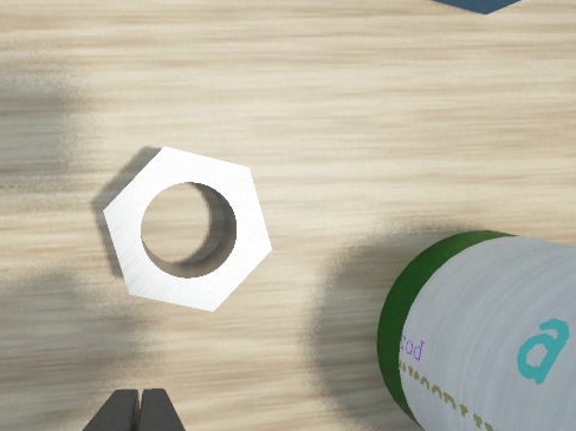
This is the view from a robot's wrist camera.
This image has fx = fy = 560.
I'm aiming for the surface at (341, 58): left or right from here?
Hmm, right.
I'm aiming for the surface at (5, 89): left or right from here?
Hmm, left.
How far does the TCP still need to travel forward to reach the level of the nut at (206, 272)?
The nut at (206, 272): 6.7 centimeters.
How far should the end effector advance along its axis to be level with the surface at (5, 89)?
9.1 centimeters or so.
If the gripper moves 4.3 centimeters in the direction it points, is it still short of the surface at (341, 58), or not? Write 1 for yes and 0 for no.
1
